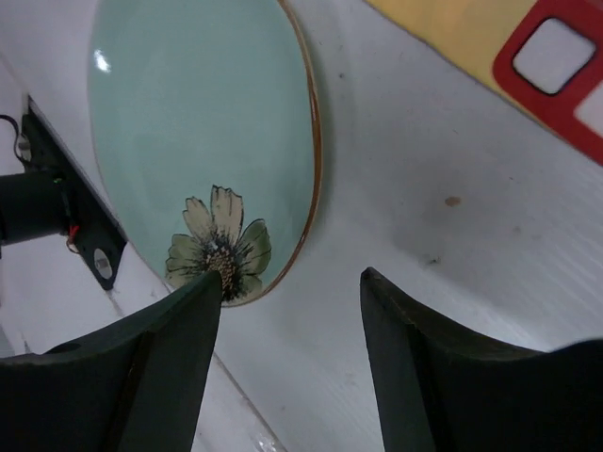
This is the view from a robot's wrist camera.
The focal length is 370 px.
**Question:** Distance, pixel (428,256) to pixel (154,224)? Use mm. A rough figure will do. Don't use digits.
**Answer:** One hundred ninety-one millimetres

**Question:** Check if pixel (488,185) is closer to camera than pixel (323,65). Return a boolean.
**Answer:** True

**Question:** Is pixel (428,256) farther from the camera than pixel (98,417), or is it the other way around?
**Answer:** Pixel (428,256)

**Question:** How far away does pixel (154,224) sit from the point where this was shot? Use mm. A rough figure will do. Don't use digits.
**Answer:** Two hundred sixty-three millimetres

**Question:** Depth to pixel (456,144), please. Use mm. A rough figure will do. Don't use digits.
**Answer:** One hundred thirty-six millimetres

